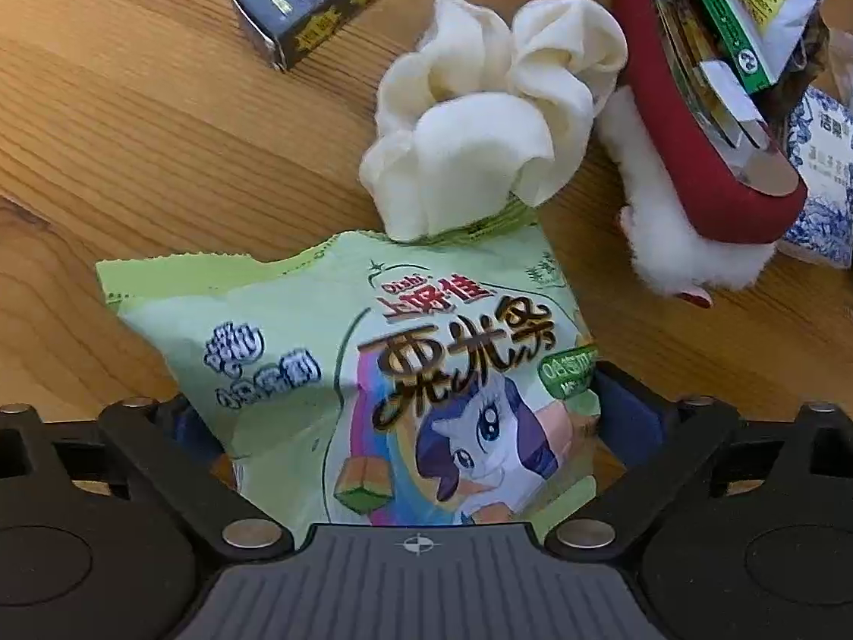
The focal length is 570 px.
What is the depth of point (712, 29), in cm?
16.2
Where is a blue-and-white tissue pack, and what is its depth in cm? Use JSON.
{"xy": [823, 135], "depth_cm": 17.8}
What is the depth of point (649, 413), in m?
0.10
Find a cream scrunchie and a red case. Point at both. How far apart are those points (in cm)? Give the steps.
Cream scrunchie: pixel (482, 115), depth: about 12.3 cm
Red case: pixel (726, 211), depth: about 12.9 cm
Offset across the image: about 6.7 cm
Depth offset = 12.9 - 12.3 = 0.6 cm
Total distance = sqrt(offset across the image^2 + depth offset^2) = sqrt(6.7^2 + 0.6^2) = 6.7 cm
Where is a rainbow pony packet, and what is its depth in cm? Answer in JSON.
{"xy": [368, 379], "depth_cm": 10.0}
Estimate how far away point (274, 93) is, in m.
0.16
